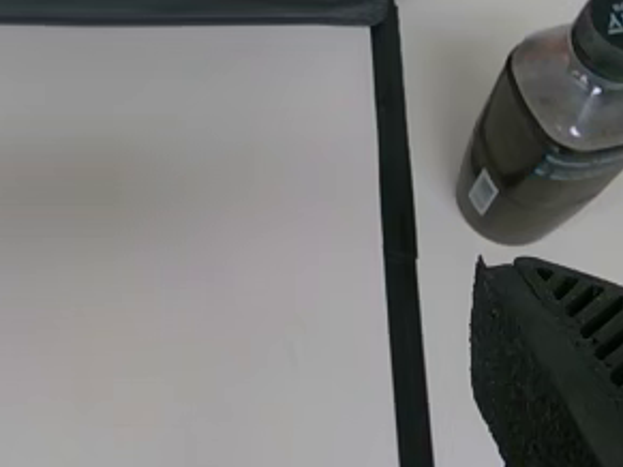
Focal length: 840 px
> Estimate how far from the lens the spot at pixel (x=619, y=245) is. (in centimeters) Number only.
49.7
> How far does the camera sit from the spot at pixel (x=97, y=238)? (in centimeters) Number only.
46.1
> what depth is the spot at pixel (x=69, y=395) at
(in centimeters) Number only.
42.4
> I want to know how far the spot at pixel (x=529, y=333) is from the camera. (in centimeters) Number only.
9.8
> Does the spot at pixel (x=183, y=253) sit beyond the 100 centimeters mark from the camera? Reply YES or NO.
NO.
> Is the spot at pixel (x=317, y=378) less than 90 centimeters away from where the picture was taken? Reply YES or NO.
YES.
